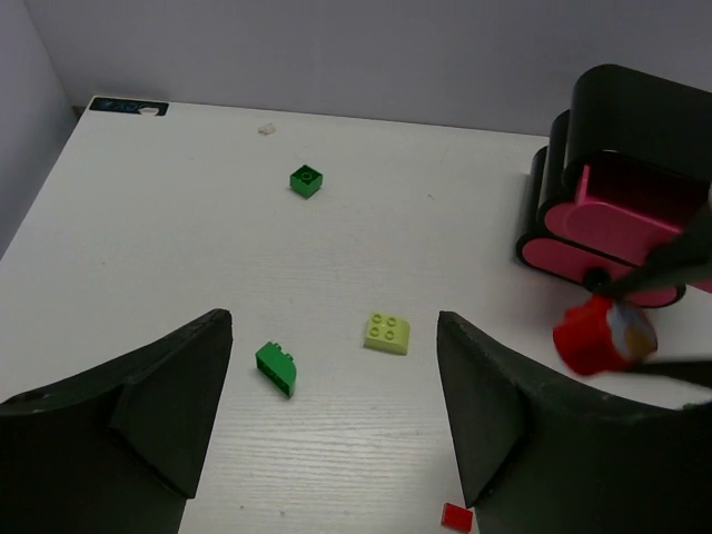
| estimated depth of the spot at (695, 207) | 421 millimeters. |
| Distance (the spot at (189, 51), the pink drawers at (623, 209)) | 585 millimeters. |
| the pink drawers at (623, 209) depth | 386 millimeters. |
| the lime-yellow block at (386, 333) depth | 453 millimeters. |
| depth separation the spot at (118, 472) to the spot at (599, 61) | 560 millimeters. |
